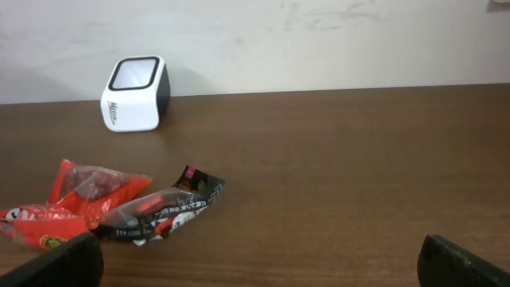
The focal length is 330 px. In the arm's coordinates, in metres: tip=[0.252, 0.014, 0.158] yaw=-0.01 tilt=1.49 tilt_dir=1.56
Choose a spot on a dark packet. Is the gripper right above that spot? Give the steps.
Dark packet: pixel (161, 210)
Where the gripper would land: below the image
Gap right in the image ~ -0.108 m
Gap up in the image ~ 0.175 m
Image right, in the arm's axes = (cos(yaw), sin(yaw)) = (cos(-0.01), sin(-0.01)) = (1.000, -0.010)
Image up, in the arm's axes = (-sin(yaw), cos(yaw)) = (0.010, 1.000)
Move = gap right * image right + gap up * image up = -0.108 * (1.000, -0.010) + 0.175 * (0.010, 1.000) = (-0.106, 0.176) m
Target = tip + move = (0.252, 0.014) + (-0.106, 0.176) = (0.146, 0.190) m
Length of the move = sqrt((-0.106)**2 + 0.176**2) = 0.205 m
Lined up (within 0.02 m)? 0.205 >= 0.02, so no
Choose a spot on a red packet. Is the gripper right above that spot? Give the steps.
Red packet: pixel (70, 202)
Where the gripper would land: below the image
Gap right in the image ~ -0.196 m
Gap up in the image ~ 0.178 m
Image right, in the arm's axes = (cos(yaw), sin(yaw)) = (cos(-0.01), sin(-0.01)) = (1.000, -0.010)
Image up, in the arm's axes = (-sin(yaw), cos(yaw)) = (0.010, 1.000)
Move = gap right * image right + gap up * image up = -0.196 * (1.000, -0.010) + 0.178 * (0.010, 1.000) = (-0.194, 0.180) m
Target = tip + move = (0.252, 0.014) + (-0.194, 0.180) = (0.058, 0.194) m
Length of the move = sqrt((-0.194)**2 + 0.180**2) = 0.265 m
Lined up (within 0.02 m)? 0.265 >= 0.02, so no
